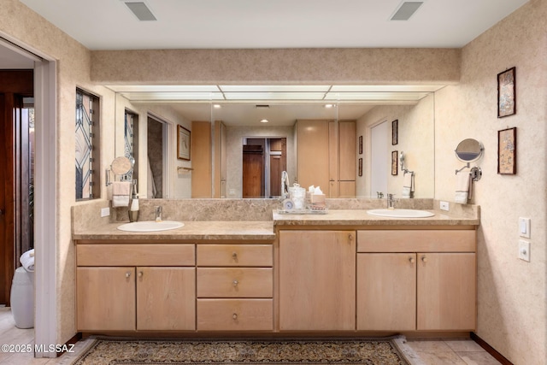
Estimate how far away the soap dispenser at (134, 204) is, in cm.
276.0
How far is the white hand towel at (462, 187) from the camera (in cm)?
240.0
